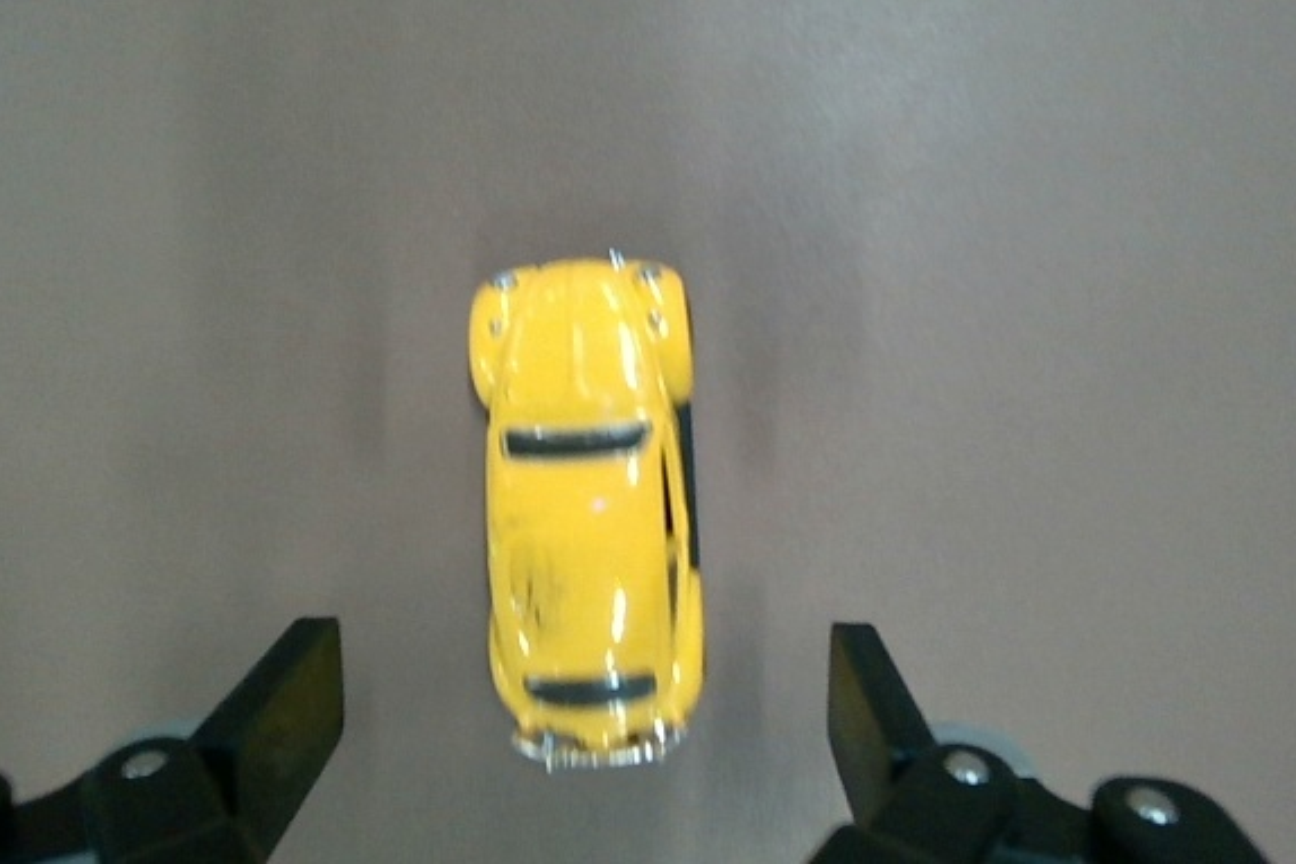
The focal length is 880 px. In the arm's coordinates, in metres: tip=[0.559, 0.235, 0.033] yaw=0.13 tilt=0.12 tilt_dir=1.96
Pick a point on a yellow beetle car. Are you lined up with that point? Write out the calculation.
Yellow beetle car: pixel (579, 339)
Spot straight below the gripper: (595, 639)
Error right in the image ≈ -0.003 m
Error up in the image ≈ 0.057 m
Image right, in the arm's axes = (cos(yaw), sin(yaw)) = (cos(0.13), sin(0.13)) = (0.992, 0.130)
Image up, in the arm's axes = (-sin(yaw), cos(yaw)) = (-0.130, 0.992)
Move = error right × image right + error up × image up = -0.003 × (0.992, 0.130) + 0.057 × (-0.130, 0.992) = (-0.010, 0.056) m
Goal = tip + move = (0.559, 0.235) + (-0.010, 0.056) = (0.549, 0.291) m
Distance to move = √((-0.010)² + 0.056²) = 0.057 m
Lined up (within 0.02 m)? 0.057 ≥ 0.02, so no
